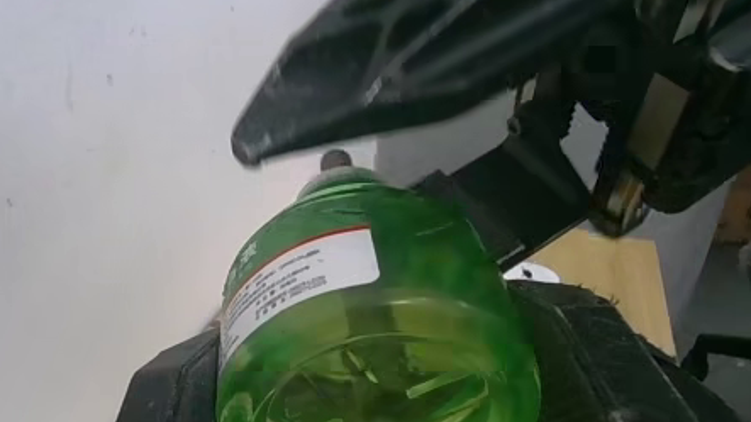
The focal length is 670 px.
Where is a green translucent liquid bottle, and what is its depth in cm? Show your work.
Position in the image: (378, 378)
Edge pixels: (222, 339), (526, 339)
Apparent size = 526 - 222 = 304 px
Actual size ≈ 3.7 cm
Distance from the camera = focal length * actual size / apparent size = 670 * 3.7 / 304 = 8.2 cm
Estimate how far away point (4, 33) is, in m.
0.233
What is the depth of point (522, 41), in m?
0.077
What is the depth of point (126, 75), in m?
0.305
